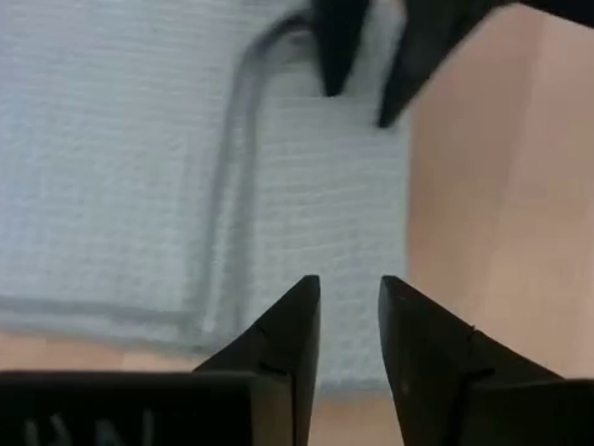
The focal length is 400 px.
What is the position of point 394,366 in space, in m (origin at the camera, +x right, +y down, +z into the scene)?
(0.022, 0.032, 0.089)

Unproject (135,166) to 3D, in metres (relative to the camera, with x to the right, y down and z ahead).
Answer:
(-0.079, -0.028, 0.200)

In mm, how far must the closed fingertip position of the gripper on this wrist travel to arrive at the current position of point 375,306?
78

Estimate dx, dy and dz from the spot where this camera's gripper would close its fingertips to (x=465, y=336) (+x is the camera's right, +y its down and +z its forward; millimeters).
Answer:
(15, 0, -41)

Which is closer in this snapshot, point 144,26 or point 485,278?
point 485,278

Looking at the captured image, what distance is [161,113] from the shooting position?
0.210m

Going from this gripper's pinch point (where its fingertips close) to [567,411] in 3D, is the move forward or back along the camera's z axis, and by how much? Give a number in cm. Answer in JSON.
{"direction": "back", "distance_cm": 7.2}

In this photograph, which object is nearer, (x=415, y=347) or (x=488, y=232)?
(x=415, y=347)

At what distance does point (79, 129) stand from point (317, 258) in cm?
13.6

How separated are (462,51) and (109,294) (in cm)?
23.1

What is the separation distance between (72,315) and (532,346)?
0.679 feet

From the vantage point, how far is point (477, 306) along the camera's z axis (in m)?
0.184

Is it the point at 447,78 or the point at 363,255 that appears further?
the point at 447,78

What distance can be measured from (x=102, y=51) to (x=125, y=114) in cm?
4.3

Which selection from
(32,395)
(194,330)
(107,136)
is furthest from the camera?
(107,136)

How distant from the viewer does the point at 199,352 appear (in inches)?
6.80

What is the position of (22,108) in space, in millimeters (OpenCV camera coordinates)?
(-139, -58, 207)

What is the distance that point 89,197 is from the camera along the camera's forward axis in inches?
7.61

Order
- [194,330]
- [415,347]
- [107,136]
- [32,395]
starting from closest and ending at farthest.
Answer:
[32,395] → [415,347] → [194,330] → [107,136]

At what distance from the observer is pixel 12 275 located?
18.0cm

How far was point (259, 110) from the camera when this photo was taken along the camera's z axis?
0.700 feet

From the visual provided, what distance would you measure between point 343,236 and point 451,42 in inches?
3.72

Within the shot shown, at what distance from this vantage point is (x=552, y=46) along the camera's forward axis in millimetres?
238

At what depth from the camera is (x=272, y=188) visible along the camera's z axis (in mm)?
199

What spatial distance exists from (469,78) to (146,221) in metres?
0.193

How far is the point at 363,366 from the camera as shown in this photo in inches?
6.82

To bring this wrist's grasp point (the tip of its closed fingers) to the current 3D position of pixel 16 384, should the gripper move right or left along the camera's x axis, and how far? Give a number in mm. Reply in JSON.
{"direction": "left", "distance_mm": 39}
